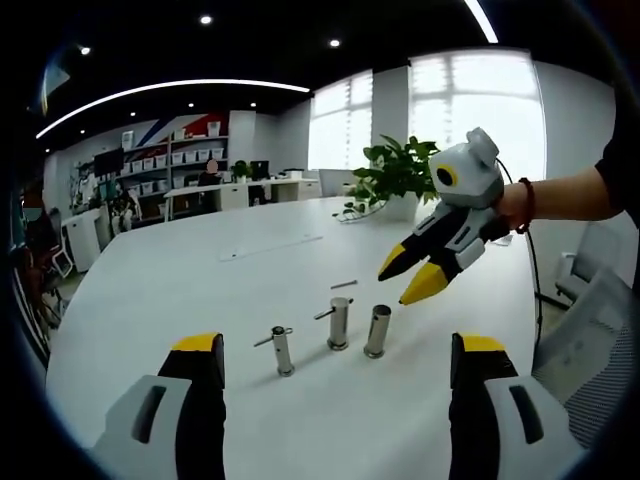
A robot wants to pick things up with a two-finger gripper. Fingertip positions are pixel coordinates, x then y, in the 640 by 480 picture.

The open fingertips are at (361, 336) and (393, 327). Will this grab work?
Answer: Yes

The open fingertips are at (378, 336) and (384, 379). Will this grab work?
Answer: No

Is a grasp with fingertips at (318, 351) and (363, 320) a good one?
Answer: No

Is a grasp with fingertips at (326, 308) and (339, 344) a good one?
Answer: Yes

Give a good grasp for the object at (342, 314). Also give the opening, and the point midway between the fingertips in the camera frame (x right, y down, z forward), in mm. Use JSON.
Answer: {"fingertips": [[309, 343], [354, 314]], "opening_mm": 70, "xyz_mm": [1, 92, 218]}

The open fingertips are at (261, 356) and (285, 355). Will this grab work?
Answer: No

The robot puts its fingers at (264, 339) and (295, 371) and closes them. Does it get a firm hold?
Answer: Yes

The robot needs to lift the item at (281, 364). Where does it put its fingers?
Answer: [[249, 373], [296, 340]]

